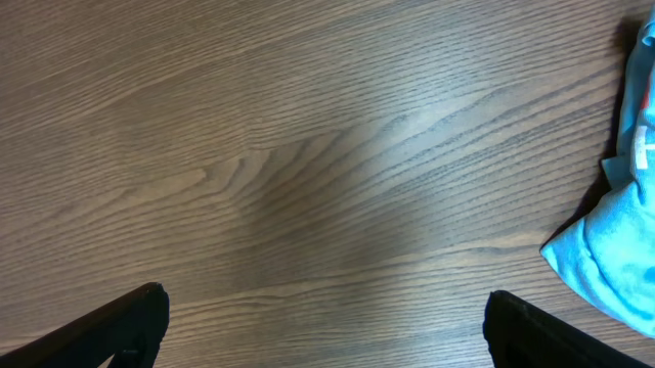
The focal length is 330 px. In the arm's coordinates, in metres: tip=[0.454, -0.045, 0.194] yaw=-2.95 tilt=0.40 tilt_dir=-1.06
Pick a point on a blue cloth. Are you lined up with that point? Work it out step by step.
Blue cloth: at (599, 255)
Going straight down, the gripper lands at: (357, 207)
Gap right in the image ≈ 0.188 m
Gap up in the image ≈ -0.029 m
Image right, in the arm's axes = (cos(yaw), sin(yaw)) = (cos(-2.95), sin(-2.95)) = (-0.982, -0.190)
Image up, in the arm's axes = (-sin(yaw), cos(yaw)) = (0.190, -0.982)
Move = gap right × image right + gap up × image up = 0.188 × (-0.982, -0.190) + (-0.029) × (0.190, -0.982) = (-0.190, -0.007) m
New position = tip + move = (0.454, -0.045) + (-0.190, -0.007) = (0.264, -0.052) m
Length of the move = √((-0.190)² + (-0.007)²) = 0.190 m
Lined up (within 0.02 m)? 0.190 ≥ 0.02, so no
